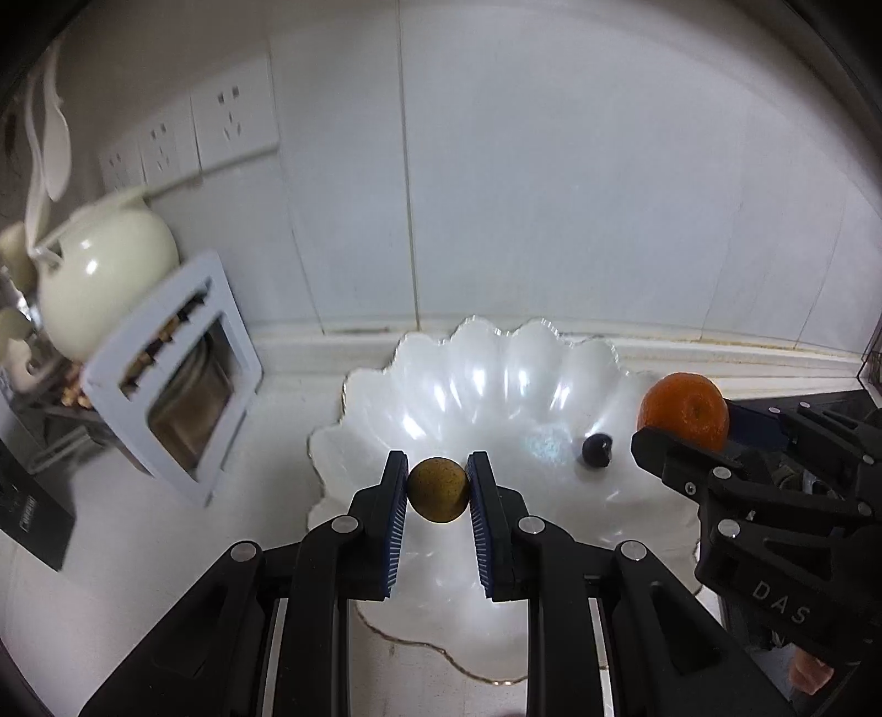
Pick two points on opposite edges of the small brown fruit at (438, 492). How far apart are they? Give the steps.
True size ≈ 2.3 cm
Opposite edges: (438, 456), (438, 523)
Size in the image = 523 - 456 = 67 px
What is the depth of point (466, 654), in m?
0.128
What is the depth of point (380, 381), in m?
0.267
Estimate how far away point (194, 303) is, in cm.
24.2
